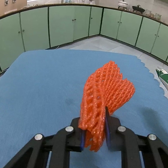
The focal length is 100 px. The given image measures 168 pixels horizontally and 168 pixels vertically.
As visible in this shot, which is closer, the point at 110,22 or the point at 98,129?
the point at 98,129

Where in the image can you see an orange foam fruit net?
(104, 92)

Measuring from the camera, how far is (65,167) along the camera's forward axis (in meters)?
0.041

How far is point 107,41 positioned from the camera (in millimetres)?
1981

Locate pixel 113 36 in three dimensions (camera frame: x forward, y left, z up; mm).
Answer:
(2013, -621, 1071)

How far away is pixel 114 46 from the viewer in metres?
1.775

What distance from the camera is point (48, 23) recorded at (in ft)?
3.965

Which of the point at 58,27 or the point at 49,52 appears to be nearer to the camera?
the point at 49,52

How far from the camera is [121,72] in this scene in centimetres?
30.1

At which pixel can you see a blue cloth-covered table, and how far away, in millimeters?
(32,92), 233 millimeters

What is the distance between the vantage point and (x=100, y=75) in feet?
0.394

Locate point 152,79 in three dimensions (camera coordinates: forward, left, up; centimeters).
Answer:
(27.5, -22.0, 1.6)

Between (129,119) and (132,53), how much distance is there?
5.653 feet

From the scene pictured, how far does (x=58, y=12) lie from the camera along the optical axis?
1.199 metres

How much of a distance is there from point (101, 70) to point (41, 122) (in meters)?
0.150

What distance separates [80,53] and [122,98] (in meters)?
0.311

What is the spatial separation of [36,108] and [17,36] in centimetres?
126.4

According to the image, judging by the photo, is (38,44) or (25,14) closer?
(25,14)

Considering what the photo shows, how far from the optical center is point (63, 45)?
1.697 m
